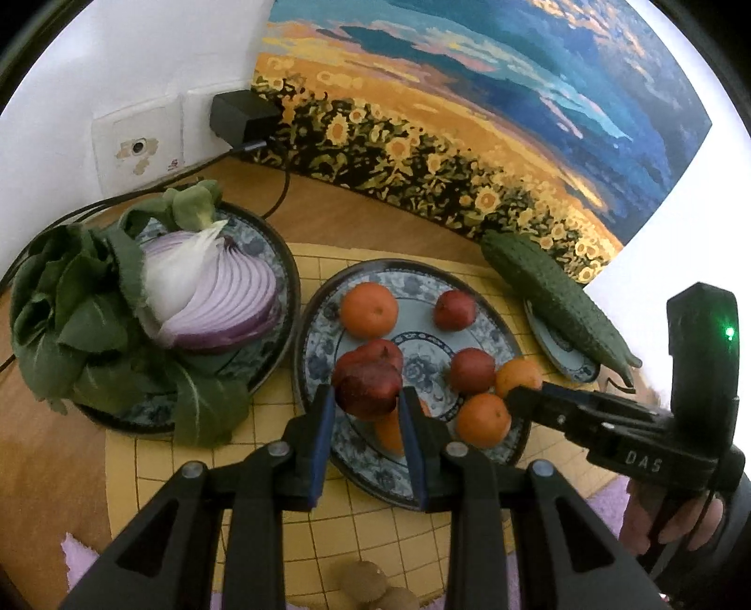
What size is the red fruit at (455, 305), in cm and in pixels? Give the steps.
Actual size ≈ 2.9 cm
Edges: (455, 290), (455, 331)
Size in the image = 331 - 290 = 41 px
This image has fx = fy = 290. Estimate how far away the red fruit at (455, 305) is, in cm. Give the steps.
Distance = focal length × actual size / size in the image = 290 × 2.9 / 41 = 20.5 cm
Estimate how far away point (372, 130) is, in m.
0.234
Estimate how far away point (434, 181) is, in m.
0.269
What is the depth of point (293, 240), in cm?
22.6
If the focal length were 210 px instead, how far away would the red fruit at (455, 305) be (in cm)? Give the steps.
Distance = focal length × actual size / size in the image = 210 × 2.9 / 41 = 14.9 cm
